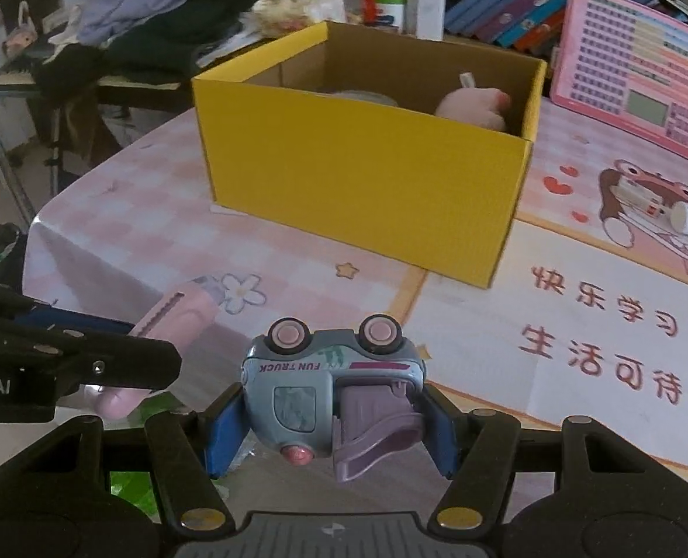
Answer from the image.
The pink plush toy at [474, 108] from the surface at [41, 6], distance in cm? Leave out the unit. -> 213.3
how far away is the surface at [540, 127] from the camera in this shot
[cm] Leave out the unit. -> 50.9
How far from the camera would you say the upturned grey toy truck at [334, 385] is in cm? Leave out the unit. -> 12.1
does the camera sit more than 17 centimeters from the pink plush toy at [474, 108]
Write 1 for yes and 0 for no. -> 1
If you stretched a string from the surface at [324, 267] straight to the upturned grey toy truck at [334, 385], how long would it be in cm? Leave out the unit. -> 19.8
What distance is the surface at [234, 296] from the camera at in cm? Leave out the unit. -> 29.4
